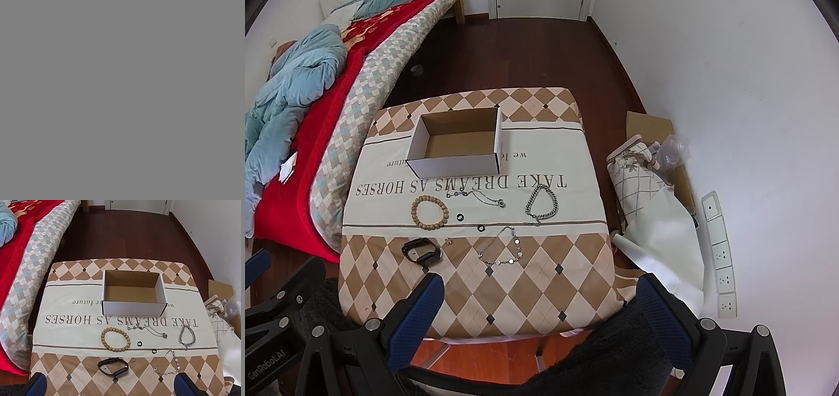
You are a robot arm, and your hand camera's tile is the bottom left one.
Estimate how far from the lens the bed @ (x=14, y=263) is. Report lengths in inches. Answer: ~21.1 inches
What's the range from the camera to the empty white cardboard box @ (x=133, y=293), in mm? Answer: ~517 millimeters
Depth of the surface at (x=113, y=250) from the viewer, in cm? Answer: ~140.4 centimeters
